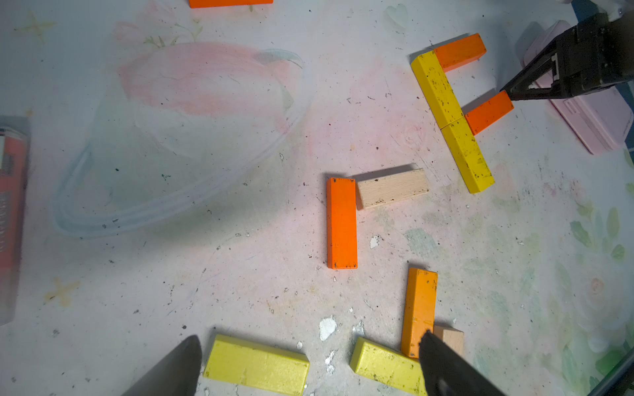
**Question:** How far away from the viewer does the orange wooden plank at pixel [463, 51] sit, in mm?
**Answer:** ~293 millimeters

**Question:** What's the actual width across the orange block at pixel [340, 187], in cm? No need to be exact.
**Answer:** ~3 centimeters

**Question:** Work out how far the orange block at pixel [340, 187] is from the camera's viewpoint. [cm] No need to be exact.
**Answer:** ~23 centimeters

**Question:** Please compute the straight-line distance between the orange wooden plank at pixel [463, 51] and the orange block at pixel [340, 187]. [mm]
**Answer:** ~251 millimeters

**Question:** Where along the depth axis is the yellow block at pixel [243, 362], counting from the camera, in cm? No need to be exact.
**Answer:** ~19 centimeters

